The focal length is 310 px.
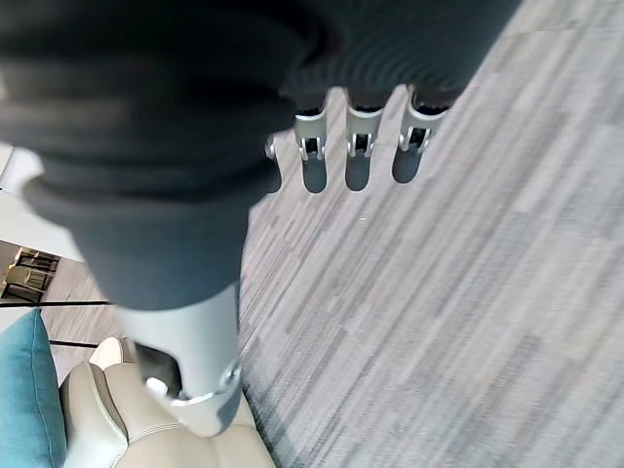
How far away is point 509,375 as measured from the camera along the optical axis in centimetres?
55.1

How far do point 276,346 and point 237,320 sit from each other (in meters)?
1.038

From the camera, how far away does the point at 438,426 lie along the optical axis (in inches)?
23.82

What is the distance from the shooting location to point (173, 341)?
6.2 cm

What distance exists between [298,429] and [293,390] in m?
0.103

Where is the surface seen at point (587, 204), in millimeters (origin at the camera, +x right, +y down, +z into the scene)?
(521, -81, 554)

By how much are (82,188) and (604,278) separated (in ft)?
2.310

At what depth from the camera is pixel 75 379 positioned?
73.6cm

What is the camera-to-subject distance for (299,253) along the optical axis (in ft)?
3.764

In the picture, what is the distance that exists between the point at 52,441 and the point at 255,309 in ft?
2.359

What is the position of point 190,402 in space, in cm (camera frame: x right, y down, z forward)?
(-2.6, 3.7, 7.5)

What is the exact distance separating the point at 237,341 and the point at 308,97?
78 millimetres

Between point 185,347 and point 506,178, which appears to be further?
point 506,178

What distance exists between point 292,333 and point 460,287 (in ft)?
1.810

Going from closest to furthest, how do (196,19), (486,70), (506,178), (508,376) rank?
(196,19) < (508,376) < (506,178) < (486,70)

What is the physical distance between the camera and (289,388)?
3.090 ft

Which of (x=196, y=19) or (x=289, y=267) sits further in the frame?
(x=289, y=267)

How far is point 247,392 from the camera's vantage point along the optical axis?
3.585 feet

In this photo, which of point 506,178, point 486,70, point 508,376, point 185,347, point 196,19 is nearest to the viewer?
point 196,19

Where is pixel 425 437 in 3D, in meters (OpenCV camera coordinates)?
(0.253, 0.375, 0.616)

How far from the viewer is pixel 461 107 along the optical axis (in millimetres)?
836

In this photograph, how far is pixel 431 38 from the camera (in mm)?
60

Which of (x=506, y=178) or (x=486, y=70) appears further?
(x=486, y=70)
